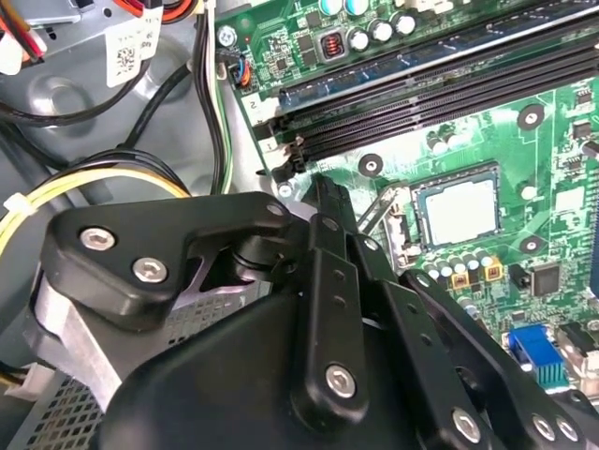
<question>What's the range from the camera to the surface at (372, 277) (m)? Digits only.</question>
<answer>0.107</answer>
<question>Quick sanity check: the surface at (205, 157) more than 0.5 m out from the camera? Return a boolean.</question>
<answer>false</answer>
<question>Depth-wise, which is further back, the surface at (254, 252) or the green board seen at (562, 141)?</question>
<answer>green board seen at (562, 141)</answer>
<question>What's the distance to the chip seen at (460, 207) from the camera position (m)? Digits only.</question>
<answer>0.186</answer>
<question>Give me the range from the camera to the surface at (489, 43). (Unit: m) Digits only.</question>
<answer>0.123</answer>
